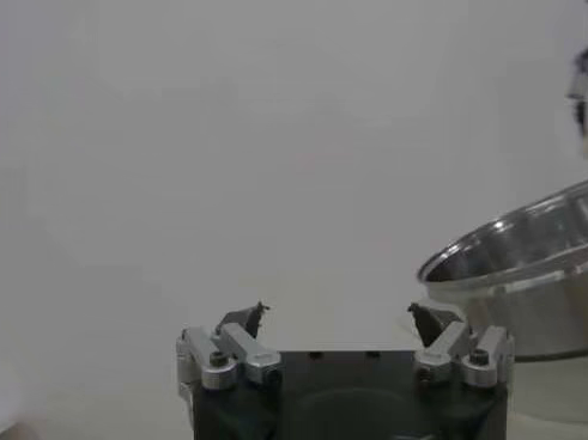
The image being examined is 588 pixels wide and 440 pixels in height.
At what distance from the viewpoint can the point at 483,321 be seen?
305mm

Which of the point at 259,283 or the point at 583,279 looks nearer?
the point at 583,279

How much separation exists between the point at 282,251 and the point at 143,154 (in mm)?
273

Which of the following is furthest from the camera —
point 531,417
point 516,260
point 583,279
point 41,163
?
point 41,163

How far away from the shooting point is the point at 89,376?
64.5 centimetres

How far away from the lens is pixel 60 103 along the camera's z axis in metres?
0.64

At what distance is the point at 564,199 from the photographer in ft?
1.52

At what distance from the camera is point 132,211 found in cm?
64.6

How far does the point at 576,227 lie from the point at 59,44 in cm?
78.8

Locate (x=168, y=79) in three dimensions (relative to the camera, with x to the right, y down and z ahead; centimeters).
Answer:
(-20.3, -22.8, 65.0)

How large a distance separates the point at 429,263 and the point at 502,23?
0.52 metres

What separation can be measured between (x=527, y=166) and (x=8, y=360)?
3.004 feet

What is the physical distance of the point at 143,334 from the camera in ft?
2.13

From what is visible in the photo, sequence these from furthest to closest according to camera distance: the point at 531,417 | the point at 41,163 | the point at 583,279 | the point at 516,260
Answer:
the point at 41,163 > the point at 516,260 > the point at 531,417 > the point at 583,279

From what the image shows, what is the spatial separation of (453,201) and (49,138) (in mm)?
665

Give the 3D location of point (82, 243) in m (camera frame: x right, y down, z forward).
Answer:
(-0.336, 0.037, 0.642)

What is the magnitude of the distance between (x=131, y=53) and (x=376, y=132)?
420 mm

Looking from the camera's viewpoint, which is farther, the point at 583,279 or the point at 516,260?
the point at 516,260

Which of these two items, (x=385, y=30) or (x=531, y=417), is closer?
(x=531, y=417)

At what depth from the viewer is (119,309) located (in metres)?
0.65

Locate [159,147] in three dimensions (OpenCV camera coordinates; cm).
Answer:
(-21.6, -11.7, 64.9)

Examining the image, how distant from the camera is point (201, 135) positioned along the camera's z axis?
0.65 meters

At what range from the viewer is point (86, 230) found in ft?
2.11
